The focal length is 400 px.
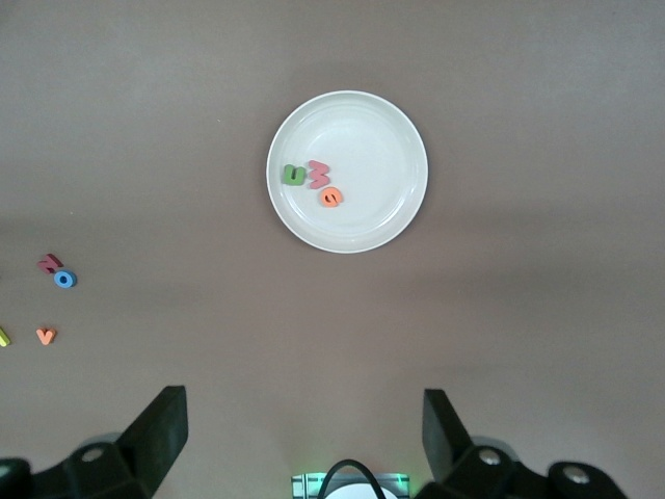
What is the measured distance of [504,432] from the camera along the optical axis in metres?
0.628

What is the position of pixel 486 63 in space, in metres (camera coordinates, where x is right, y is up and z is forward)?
(0.181, 0.223, 0.476)

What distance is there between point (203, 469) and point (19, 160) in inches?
21.21

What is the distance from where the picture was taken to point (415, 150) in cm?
49.0

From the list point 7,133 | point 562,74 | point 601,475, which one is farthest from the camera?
point 7,133

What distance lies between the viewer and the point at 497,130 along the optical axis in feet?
1.632

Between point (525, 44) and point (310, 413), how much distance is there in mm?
583

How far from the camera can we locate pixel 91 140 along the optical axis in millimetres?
510

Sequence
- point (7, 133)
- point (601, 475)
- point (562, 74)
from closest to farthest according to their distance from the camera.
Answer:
1. point (601, 475)
2. point (562, 74)
3. point (7, 133)

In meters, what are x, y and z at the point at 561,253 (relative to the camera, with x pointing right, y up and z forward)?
(0.307, -0.003, 0.541)

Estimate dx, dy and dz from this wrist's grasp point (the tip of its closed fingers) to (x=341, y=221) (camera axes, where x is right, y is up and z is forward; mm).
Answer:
(19, 98, 367)

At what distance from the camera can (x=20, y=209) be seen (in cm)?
53.9

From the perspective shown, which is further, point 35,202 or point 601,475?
point 35,202

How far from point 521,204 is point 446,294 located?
155 mm

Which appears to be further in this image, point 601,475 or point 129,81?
point 129,81

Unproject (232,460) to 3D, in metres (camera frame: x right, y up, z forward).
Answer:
(-0.169, -0.344, 0.658)

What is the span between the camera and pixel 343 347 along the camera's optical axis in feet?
1.937

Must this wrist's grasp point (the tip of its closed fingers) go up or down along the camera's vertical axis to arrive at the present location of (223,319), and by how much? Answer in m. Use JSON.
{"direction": "down", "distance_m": 0.040}

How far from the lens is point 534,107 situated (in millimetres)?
489

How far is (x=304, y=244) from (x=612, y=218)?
0.409 metres

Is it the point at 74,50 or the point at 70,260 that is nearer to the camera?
the point at 74,50

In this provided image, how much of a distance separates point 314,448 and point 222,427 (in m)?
0.150

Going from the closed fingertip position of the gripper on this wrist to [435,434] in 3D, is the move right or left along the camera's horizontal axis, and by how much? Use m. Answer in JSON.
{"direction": "right", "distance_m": 0.043}

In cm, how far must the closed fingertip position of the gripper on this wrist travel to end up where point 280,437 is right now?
53.9

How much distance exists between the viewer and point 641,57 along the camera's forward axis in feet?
1.545

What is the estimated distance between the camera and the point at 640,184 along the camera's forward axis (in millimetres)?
513

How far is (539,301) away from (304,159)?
1.245ft
